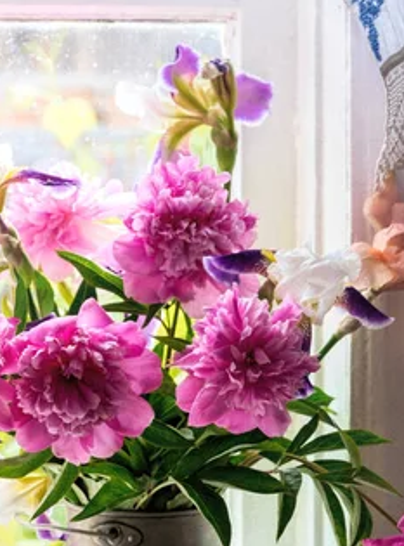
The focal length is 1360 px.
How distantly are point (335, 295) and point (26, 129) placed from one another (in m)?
0.52

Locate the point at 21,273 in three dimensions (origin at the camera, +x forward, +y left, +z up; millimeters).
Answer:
(1154, 153, 0)

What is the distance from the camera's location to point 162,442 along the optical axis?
111 cm

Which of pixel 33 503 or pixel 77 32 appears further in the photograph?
pixel 77 32

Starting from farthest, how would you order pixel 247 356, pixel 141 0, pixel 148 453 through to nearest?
pixel 141 0
pixel 148 453
pixel 247 356

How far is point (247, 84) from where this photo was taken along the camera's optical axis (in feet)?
3.96

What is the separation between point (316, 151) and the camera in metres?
1.37

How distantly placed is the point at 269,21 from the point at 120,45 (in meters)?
0.16

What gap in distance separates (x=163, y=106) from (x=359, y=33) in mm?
212

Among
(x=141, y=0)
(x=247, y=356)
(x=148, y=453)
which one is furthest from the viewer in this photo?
(x=141, y=0)

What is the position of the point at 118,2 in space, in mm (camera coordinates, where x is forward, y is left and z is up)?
(1437, 87, 281)

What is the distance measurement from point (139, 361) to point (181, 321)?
238mm

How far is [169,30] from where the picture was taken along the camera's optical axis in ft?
4.82

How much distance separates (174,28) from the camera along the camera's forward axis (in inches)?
57.9

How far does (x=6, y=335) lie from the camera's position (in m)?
1.01

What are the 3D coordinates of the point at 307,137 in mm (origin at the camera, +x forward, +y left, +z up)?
(1409, -108, 138)

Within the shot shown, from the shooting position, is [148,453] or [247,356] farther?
[148,453]

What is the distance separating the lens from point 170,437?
43.9 inches

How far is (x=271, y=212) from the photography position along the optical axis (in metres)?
1.43

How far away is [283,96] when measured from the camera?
145cm

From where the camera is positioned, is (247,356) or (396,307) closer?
(247,356)

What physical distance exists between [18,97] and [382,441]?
554 millimetres

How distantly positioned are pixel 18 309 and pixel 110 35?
1.43 ft
